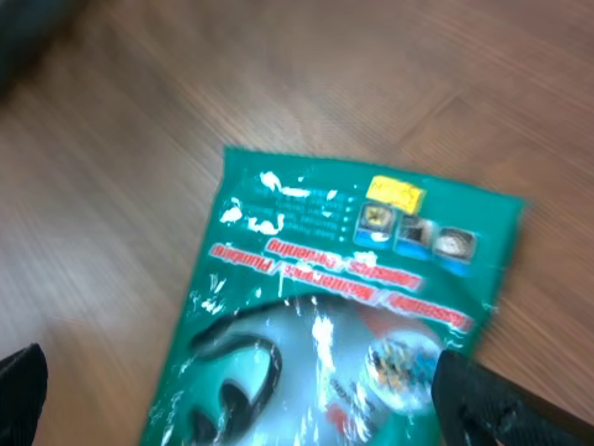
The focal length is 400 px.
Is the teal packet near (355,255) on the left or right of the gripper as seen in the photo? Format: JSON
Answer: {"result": "right"}
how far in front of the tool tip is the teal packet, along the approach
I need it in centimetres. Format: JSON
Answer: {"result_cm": 8.6}
